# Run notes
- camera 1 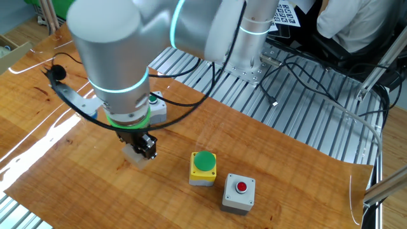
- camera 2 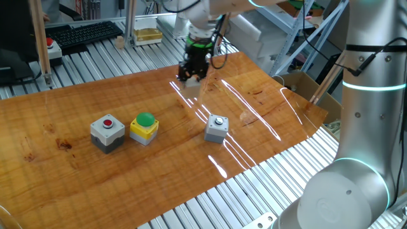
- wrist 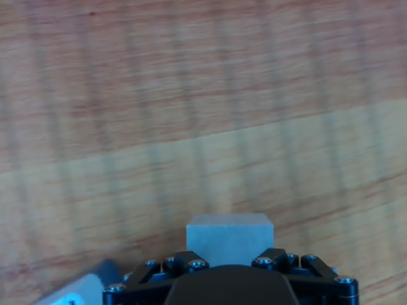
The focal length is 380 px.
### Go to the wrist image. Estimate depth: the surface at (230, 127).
34.5 cm

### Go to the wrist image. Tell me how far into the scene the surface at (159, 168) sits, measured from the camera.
34.9 cm

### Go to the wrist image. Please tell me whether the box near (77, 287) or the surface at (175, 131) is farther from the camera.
the surface at (175, 131)

